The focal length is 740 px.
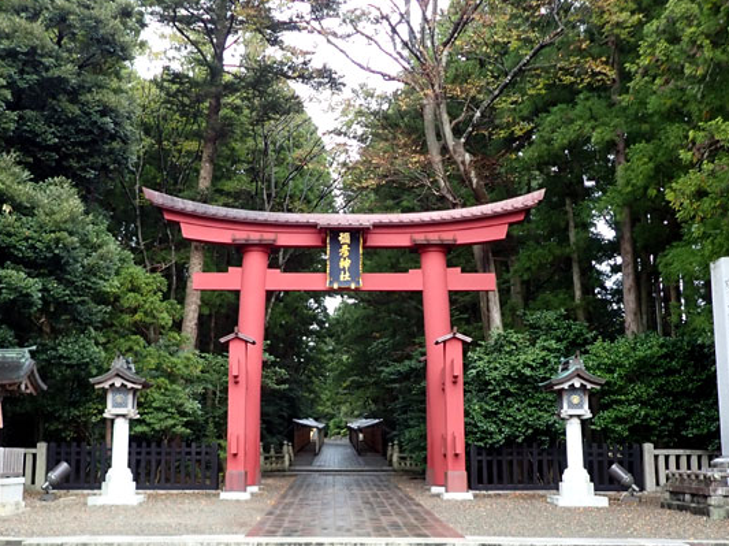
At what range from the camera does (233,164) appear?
2601cm

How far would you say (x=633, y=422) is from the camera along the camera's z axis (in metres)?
15.6

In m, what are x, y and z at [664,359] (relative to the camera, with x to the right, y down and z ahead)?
(6.32, 1.82, 15.84)

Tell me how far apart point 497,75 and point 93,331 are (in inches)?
502

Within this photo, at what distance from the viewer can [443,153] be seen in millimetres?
22061

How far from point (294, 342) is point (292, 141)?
7.68 metres

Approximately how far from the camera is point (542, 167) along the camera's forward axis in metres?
19.9

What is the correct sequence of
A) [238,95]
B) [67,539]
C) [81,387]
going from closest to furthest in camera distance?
[67,539]
[81,387]
[238,95]

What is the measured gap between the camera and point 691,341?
15.8 meters

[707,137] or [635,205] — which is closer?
[707,137]

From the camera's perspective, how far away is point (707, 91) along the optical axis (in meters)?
14.7

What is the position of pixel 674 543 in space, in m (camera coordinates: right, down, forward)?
(3.31, 2.89, 8.02)

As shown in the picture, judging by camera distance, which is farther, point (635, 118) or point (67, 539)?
point (635, 118)

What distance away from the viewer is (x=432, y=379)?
1553cm

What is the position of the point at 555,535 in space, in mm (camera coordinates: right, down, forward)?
(2263, 3108, 8850)

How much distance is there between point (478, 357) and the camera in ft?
55.7

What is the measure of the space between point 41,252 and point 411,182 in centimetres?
977

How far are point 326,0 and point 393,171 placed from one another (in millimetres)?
4778

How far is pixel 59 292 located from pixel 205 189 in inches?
283

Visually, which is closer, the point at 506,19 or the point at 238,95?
the point at 506,19

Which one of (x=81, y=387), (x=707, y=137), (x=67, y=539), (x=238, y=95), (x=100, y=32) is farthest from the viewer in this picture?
(x=238, y=95)

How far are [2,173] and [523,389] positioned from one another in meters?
12.3

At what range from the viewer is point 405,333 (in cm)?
2385
